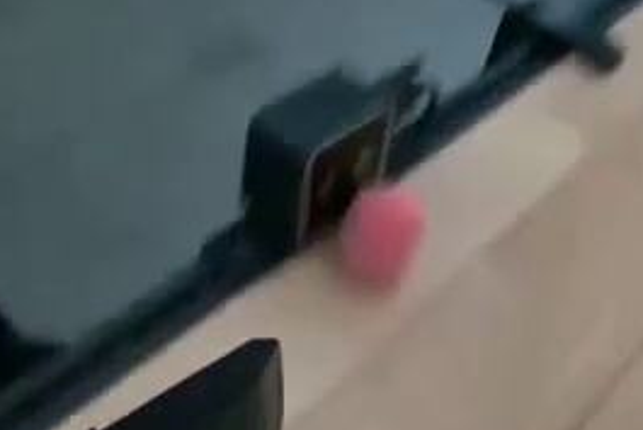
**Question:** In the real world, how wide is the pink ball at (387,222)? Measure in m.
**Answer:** Close to 0.026 m.

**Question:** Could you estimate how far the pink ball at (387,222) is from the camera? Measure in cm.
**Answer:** Looks like 26.8 cm.

